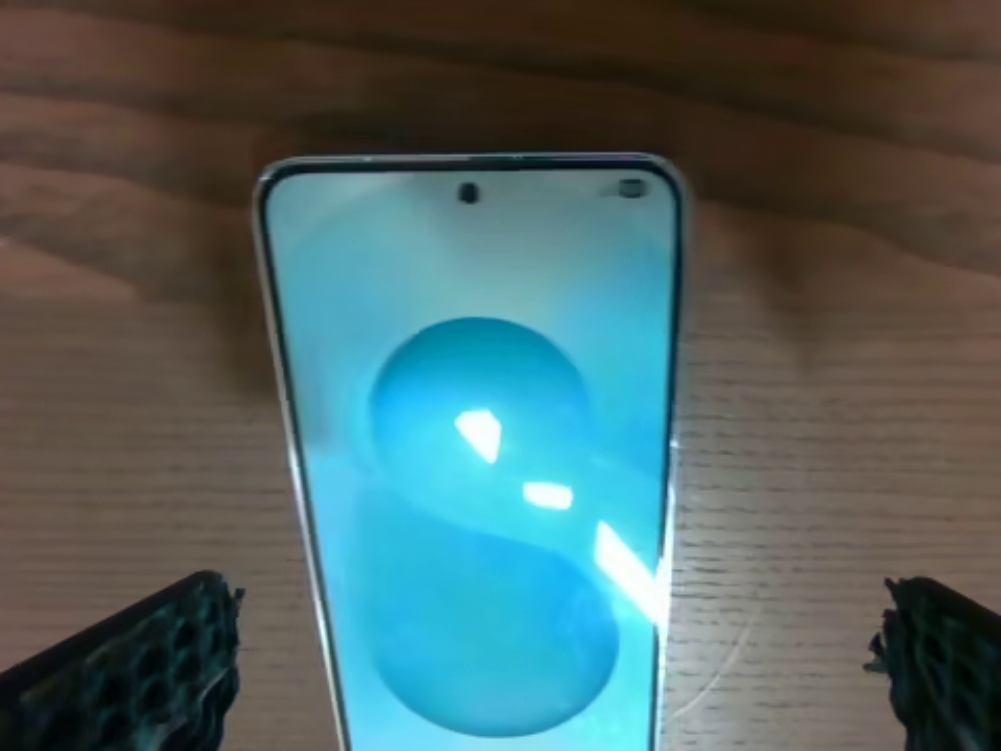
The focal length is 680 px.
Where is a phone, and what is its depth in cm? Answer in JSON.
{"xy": [472, 274], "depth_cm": 11.1}
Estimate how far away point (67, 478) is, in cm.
13.0
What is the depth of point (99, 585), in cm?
13.9
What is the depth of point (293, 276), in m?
0.112
